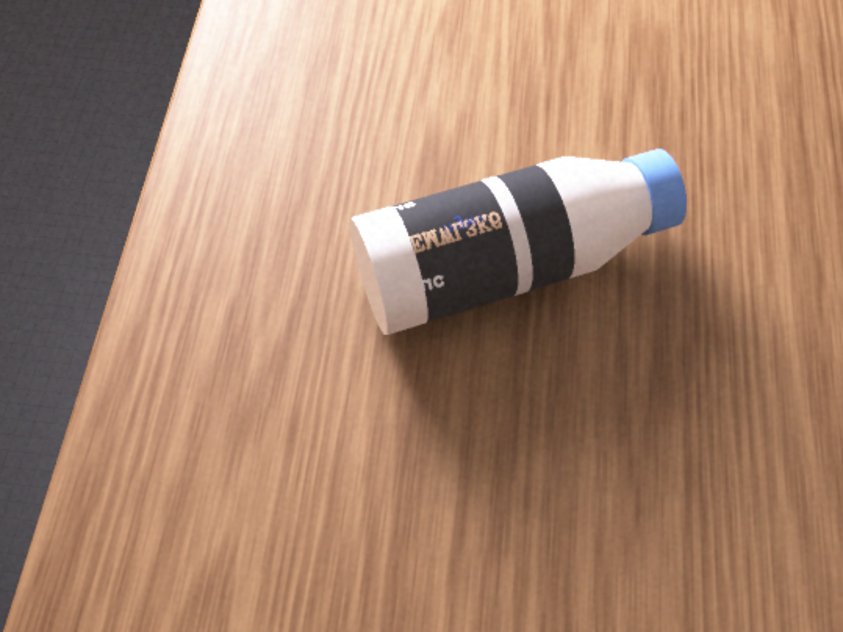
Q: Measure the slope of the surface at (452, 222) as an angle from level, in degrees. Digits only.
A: 5
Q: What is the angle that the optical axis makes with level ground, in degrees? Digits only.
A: 61
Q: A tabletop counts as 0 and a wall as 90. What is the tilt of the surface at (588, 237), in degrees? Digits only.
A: 55
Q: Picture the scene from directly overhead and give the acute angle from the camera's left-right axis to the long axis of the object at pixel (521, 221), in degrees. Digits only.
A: 19
